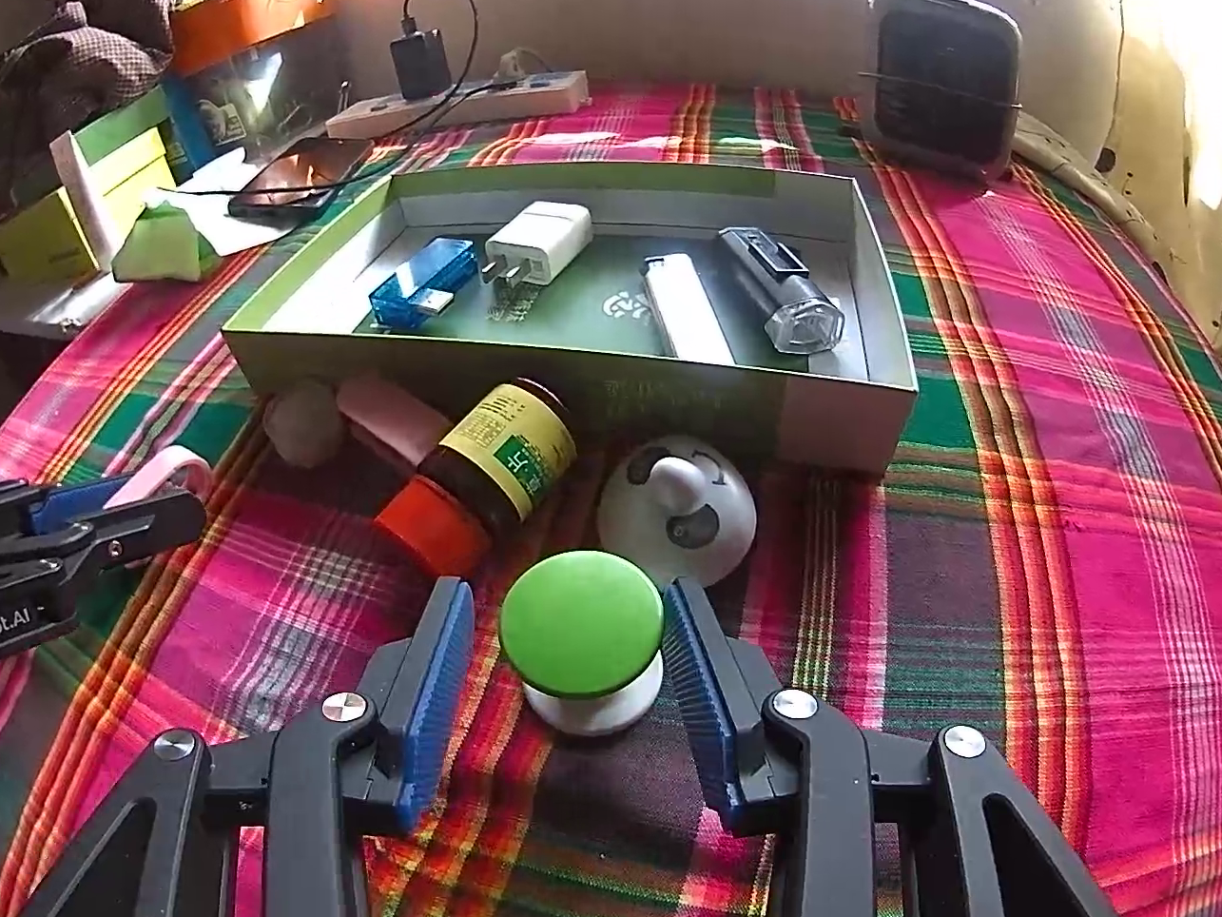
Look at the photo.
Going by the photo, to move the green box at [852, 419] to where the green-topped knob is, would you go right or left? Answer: Left
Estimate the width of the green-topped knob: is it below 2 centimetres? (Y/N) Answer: N
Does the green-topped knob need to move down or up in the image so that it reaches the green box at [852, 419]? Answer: Up
